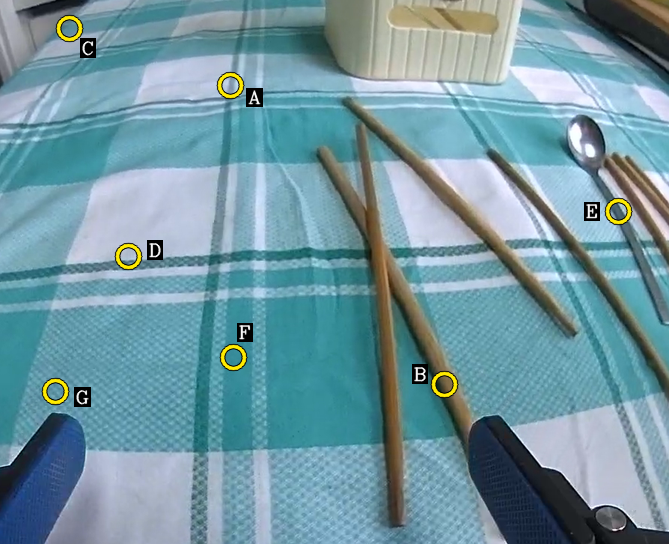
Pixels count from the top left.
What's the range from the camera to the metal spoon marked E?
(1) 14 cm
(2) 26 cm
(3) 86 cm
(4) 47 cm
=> (2)
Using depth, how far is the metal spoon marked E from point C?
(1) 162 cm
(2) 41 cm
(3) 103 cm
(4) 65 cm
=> (4)
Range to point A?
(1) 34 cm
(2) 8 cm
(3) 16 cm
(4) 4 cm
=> (1)
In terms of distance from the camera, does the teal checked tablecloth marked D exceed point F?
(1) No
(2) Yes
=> (2)
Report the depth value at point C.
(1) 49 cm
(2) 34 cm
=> (1)
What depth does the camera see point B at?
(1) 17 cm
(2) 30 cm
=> (1)
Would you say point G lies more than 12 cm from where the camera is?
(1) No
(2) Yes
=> (2)
